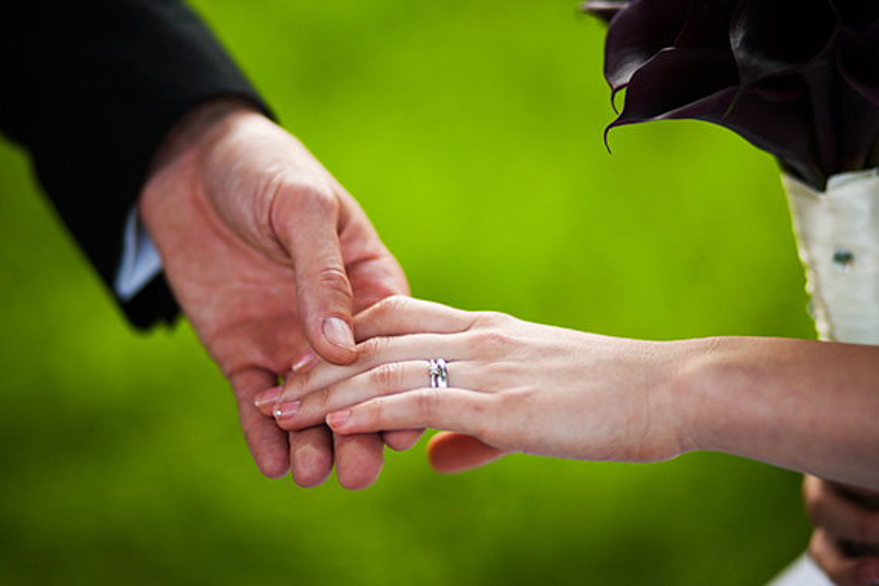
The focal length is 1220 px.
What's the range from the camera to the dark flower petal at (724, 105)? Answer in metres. 0.534
